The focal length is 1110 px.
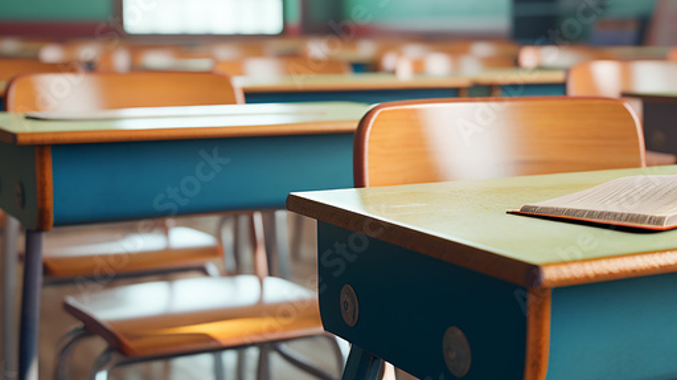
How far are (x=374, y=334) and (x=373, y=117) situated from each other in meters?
0.37

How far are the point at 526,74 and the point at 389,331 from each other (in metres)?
3.08

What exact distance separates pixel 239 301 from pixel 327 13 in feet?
32.0

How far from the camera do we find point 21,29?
9.75m

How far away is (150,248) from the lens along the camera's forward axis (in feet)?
8.18

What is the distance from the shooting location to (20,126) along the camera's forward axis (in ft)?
5.81

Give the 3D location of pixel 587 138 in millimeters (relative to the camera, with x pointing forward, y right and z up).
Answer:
(1453, 330, 69)

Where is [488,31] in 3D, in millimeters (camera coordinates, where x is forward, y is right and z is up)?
(8908, 1208, 1278)

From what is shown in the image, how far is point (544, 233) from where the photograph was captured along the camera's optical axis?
0.87m

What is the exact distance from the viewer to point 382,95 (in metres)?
3.31

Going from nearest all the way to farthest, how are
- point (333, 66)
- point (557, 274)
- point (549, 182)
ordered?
point (557, 274), point (549, 182), point (333, 66)

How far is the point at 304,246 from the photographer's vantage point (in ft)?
16.1

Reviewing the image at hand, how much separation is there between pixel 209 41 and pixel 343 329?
10.1m

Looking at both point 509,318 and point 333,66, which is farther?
point 333,66

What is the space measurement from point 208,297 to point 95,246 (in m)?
0.52

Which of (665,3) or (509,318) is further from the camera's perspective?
(665,3)

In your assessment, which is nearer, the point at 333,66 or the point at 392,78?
the point at 392,78

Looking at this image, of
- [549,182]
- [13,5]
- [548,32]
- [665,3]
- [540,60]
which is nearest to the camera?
[549,182]

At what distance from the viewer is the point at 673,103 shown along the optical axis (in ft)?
9.14

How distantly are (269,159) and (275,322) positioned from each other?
27 cm

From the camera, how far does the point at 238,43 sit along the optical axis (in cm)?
1057

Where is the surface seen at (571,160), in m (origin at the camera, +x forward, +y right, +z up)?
(1.44, 0.31, 0.04)

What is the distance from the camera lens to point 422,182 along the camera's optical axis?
1.34 metres
